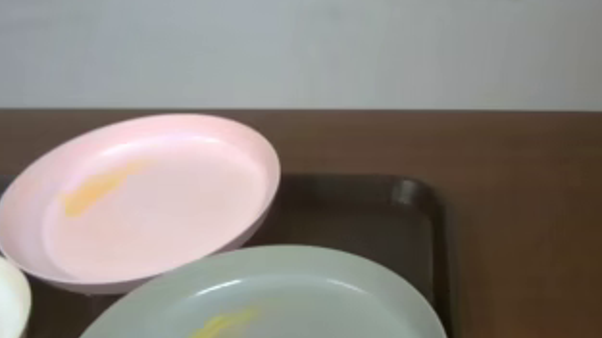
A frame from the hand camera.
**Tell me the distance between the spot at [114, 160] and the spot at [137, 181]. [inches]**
1.2in

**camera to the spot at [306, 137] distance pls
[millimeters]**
583mm

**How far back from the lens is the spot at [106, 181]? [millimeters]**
498mm

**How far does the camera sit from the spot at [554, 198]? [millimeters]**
453mm

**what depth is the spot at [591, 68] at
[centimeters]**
56.6cm

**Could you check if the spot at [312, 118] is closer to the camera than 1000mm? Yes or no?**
yes

